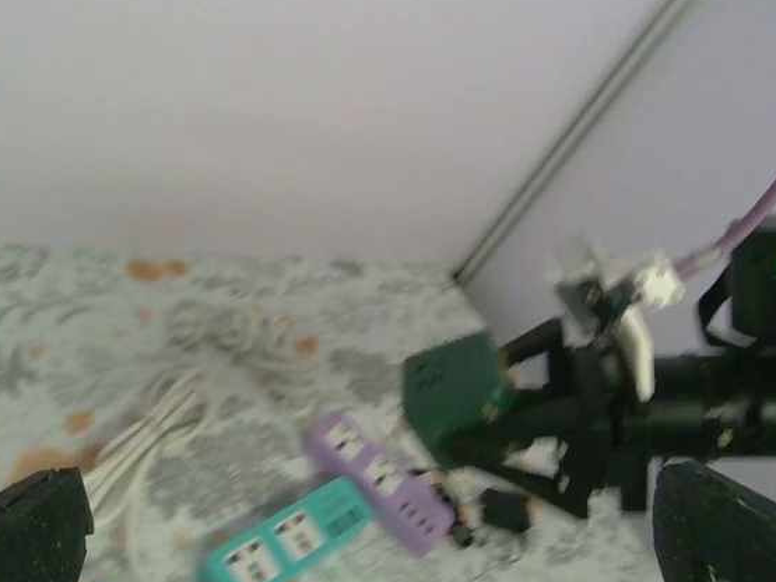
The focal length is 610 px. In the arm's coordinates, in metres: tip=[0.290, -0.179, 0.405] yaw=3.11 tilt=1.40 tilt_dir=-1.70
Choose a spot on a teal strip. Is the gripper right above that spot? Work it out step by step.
Teal strip: at (288, 544)
Where the gripper would land: below the picture
Offset right in the picture ≈ 0.121 m
Offset up in the picture ≈ 0.210 m
Picture right, in the arm's axes = (cos(yaw), sin(yaw)) = (cos(3.11), sin(3.11)) = (-1.000, 0.032)
Picture up, in the arm's axes = (-sin(yaw), cos(yaw)) = (-0.032, -1.000)
Move = offset right × picture right + offset up × picture up = 0.121 × (-1.000, 0.032) + 0.210 × (-0.032, -1.000) = (-0.128, -0.206) m
Target = tip + move = (0.290, -0.179) + (-0.128, -0.206) = (0.162, -0.385) m
Distance to move = √((-0.128)² + (-0.206)²) = 0.243 m
Lined up (within 0.02 m)? 0.243 ≥ 0.02, so no
